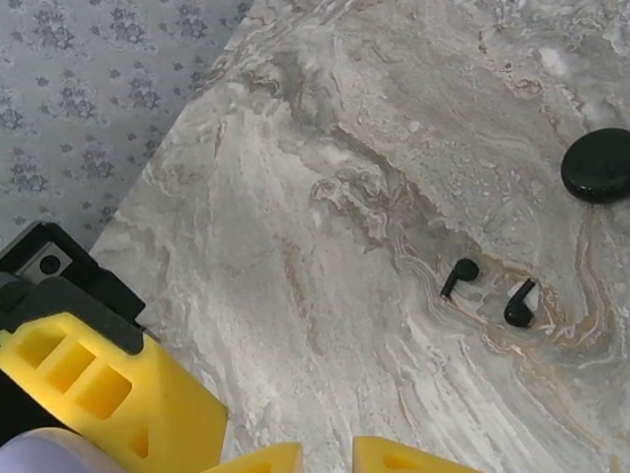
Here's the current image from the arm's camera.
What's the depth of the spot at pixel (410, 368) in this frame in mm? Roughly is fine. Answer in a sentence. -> By my estimate, the spot at pixel (410, 368) is 361 millimetres from the camera.
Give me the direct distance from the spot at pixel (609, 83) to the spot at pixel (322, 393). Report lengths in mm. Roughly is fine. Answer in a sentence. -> The actual distance between the spot at pixel (609, 83) and the spot at pixel (322, 393) is close to 300 millimetres.
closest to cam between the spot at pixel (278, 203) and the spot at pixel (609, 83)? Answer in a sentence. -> Of the two, the spot at pixel (278, 203) and the spot at pixel (609, 83), the one nearest the camera is the spot at pixel (609, 83).
